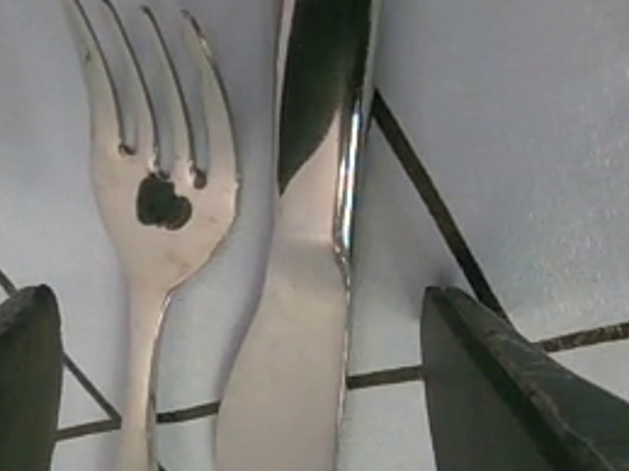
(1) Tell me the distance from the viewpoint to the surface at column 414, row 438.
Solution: 6.8 in
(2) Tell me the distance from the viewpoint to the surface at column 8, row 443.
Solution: 4.4 in
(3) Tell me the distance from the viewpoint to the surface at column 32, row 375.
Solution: 5.0 in
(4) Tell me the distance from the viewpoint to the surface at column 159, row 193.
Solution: 6.1 in
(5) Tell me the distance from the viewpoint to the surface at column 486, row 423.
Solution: 4.3 in
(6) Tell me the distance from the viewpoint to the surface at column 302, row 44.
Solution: 5.1 in
